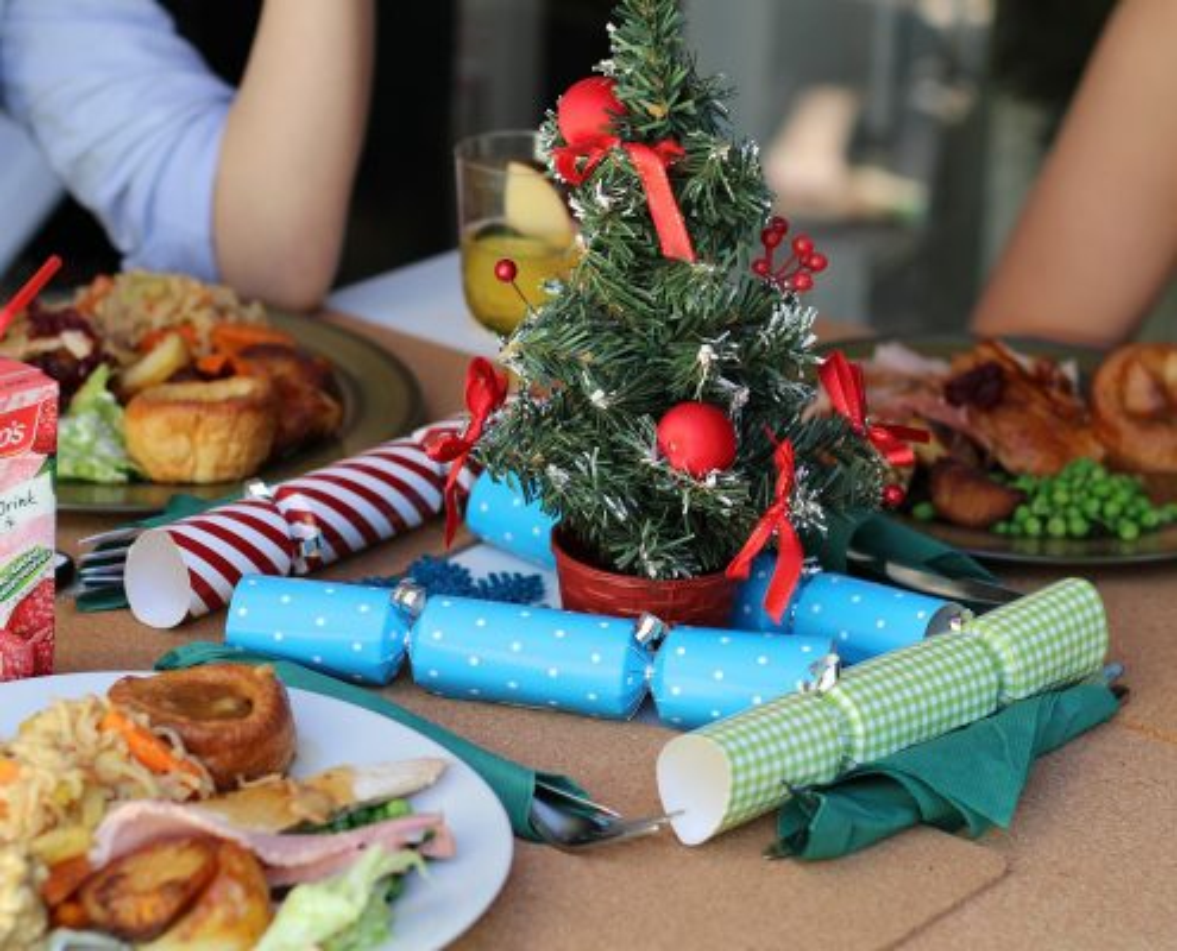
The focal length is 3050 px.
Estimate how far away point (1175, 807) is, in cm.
117.4
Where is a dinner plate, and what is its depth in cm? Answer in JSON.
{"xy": [362, 422], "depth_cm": 149.8}
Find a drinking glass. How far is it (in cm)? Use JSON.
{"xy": [510, 227], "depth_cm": 157.2}
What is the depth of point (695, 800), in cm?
112.1
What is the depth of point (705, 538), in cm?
122.4
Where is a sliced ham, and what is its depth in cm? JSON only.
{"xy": [267, 847], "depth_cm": 103.5}
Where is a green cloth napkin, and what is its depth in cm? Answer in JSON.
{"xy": [369, 700], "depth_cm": 118.7}
